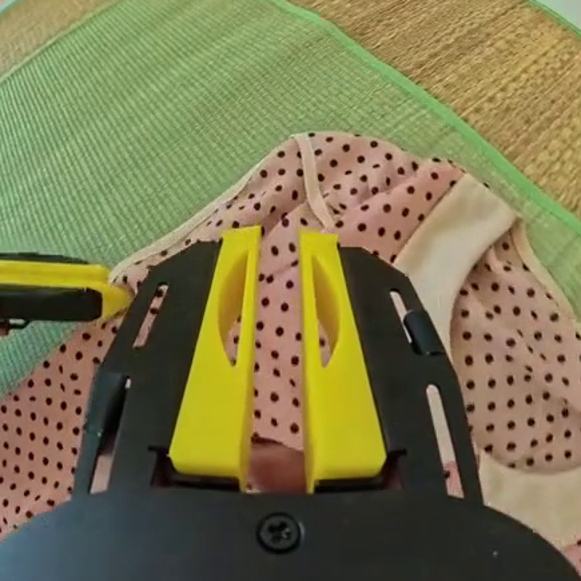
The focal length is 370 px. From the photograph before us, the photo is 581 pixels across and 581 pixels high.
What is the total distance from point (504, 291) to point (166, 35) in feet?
1.19

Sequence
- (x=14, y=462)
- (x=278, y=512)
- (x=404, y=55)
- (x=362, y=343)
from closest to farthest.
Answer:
(x=278, y=512) → (x=362, y=343) → (x=14, y=462) → (x=404, y=55)

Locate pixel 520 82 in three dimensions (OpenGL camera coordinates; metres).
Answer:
(0.195, 0.167, -0.248)

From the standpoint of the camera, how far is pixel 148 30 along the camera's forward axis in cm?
30.2

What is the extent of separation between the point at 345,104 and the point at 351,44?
0.07 m

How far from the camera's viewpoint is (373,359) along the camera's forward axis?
3.15 inches

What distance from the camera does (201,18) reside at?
0.30 meters

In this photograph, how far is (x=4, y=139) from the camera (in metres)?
0.28

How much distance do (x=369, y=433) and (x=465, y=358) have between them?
0.15 meters

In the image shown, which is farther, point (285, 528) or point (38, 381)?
point (38, 381)

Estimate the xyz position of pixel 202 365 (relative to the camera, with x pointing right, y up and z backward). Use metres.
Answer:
(-0.018, -0.016, -0.077)

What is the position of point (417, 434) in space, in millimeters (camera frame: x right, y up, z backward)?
(24, -28, -67)

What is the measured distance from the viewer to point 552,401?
0.588 feet

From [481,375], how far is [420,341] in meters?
0.14

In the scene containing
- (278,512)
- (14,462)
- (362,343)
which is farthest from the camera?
(14,462)

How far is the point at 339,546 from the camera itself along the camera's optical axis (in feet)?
0.16

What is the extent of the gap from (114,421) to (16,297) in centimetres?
14.0

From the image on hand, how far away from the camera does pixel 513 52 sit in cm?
25.5

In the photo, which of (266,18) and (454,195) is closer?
(454,195)

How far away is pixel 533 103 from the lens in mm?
242

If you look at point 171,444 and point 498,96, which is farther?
point 498,96

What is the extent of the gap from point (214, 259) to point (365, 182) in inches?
5.90

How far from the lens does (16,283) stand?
16.6cm
